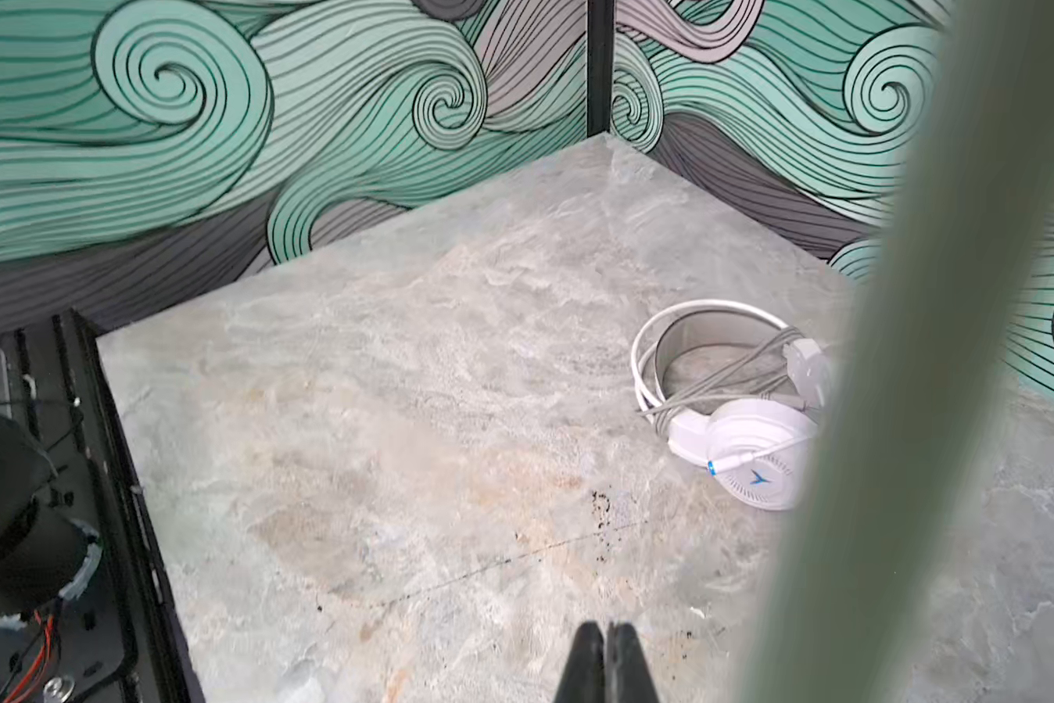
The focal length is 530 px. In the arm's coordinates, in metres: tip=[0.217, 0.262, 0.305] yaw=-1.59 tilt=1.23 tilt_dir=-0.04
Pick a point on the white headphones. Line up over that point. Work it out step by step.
White headphones: at (750, 442)
Where the gripper would land: (596, 650)
Offset right in the image ≈ 0.126 m
Offset up in the image ≈ 0.195 m
Image right, in the arm's axes = (cos(yaw), sin(yaw)) = (cos(-1.59), sin(-1.59)) = (-0.019, -1.000)
Image up, in the arm's axes = (-sin(yaw), cos(yaw)) = (1.000, -0.019)
Move = offset right × image right + offset up × image up = 0.126 × (-0.019, -1.000) + 0.195 × (1.000, -0.019) = (0.193, -0.130) m
Goal = tip + move = (0.217, 0.262) + (0.193, -0.130) = (0.410, 0.132) m
Length of the move = √(0.193² + (-0.130)²) = 0.233 m
Lined up before the move (within 0.02 m)? 0.233 ≥ 0.02, so no
